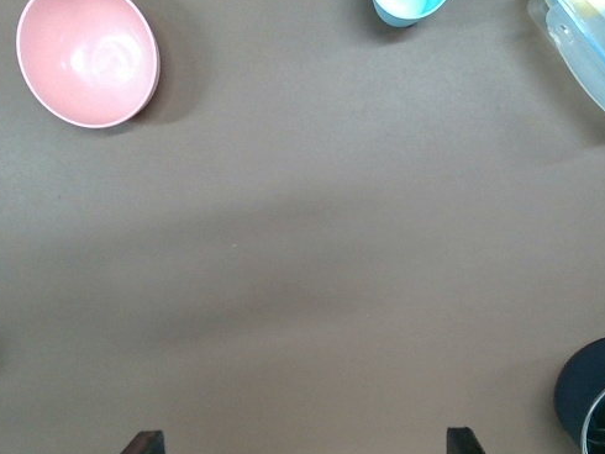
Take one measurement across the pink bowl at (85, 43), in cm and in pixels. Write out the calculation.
Real span ≈ 13.3 cm
Opposite edges: (39, 100), (134, 5)
Span in the image = √((134 - 39)² + (100 - 5)²) = 134 px
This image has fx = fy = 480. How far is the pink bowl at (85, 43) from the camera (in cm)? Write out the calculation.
Depth = focal length · real span / span in the image = 480 · 13.3 / 134 = 47.6 cm
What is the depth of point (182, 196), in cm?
54.1
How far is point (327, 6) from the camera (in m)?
0.489
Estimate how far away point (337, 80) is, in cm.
50.7
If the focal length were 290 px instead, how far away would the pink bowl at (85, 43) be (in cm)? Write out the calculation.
Depth = focal length · real span / span in the image = 290 · 13.3 / 134 = 28.8 cm
